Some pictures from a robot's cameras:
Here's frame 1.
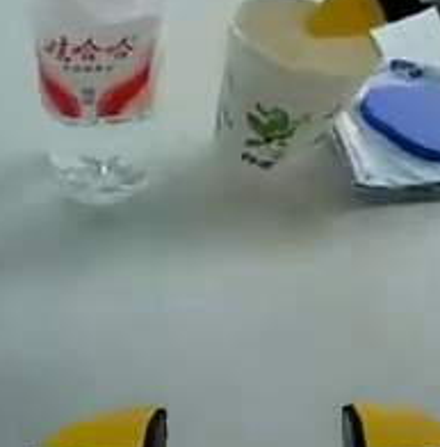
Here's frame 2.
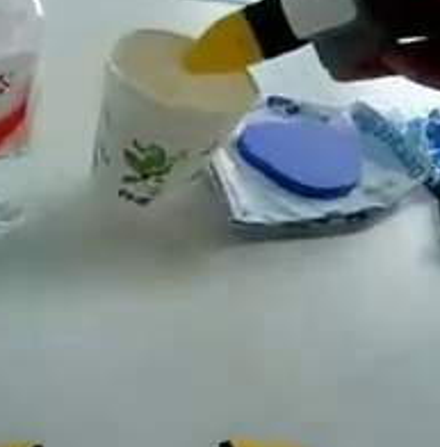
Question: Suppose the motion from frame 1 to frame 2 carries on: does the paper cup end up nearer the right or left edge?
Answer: left

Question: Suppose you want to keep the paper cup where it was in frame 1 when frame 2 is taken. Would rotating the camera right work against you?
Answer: yes

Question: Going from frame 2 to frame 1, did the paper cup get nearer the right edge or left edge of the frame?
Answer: right edge

